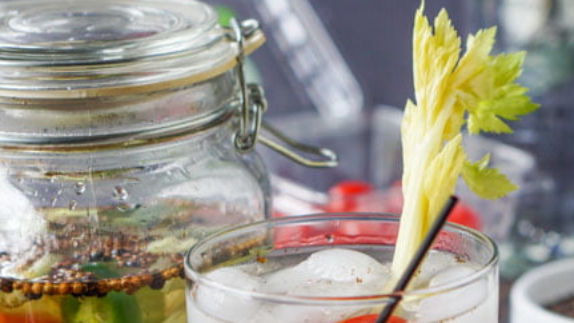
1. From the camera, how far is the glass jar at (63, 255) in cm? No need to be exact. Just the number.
58
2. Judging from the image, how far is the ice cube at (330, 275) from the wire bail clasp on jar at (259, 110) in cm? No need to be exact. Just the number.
9
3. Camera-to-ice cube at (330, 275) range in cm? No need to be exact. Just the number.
56
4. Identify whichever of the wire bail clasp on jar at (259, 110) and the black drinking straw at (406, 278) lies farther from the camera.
wire bail clasp on jar
